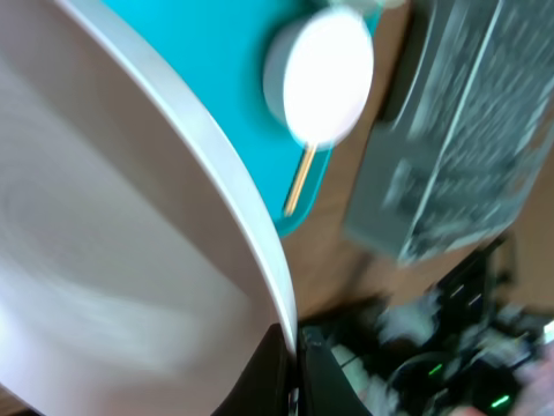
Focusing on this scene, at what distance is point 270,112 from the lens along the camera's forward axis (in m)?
0.37

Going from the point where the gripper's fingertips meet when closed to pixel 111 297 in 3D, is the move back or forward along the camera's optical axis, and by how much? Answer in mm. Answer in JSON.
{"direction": "forward", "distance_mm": 44}

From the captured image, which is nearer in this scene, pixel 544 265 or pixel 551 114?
pixel 551 114

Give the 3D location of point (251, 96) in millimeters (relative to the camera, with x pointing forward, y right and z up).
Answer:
(350, -24, 103)

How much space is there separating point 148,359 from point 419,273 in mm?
785

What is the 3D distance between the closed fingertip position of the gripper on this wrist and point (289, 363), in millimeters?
16

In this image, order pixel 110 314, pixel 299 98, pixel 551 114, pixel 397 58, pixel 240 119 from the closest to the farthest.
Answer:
1. pixel 110 314
2. pixel 299 98
3. pixel 240 119
4. pixel 397 58
5. pixel 551 114

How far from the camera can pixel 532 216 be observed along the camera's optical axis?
92.4 cm

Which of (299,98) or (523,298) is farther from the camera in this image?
(523,298)

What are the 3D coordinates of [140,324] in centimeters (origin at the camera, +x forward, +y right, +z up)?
(13.9, -5.0, -4.3)

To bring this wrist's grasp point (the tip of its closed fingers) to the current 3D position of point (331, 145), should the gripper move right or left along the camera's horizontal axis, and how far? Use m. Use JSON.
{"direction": "right", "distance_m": 0.061}

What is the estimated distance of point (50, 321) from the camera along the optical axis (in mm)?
150

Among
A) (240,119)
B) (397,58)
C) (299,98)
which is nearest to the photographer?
(299,98)

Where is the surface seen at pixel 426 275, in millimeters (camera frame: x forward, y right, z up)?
(867, 353, -160)

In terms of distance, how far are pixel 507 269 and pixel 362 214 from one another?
212 millimetres

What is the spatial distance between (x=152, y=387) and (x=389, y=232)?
409mm

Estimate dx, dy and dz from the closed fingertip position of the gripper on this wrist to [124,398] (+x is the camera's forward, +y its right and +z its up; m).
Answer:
(0.055, -0.064, -0.041)

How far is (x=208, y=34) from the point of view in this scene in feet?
0.98

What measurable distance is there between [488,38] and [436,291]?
0.30m

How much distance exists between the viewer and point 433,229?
0.56 meters

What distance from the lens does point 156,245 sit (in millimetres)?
120

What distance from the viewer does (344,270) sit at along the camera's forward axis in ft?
1.99

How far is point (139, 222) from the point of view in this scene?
4.63 inches

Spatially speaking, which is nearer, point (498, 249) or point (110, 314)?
point (110, 314)

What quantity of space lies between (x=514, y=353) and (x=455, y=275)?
11.9cm

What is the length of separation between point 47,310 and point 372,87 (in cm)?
42.0

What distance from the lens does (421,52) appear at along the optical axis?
1.466ft
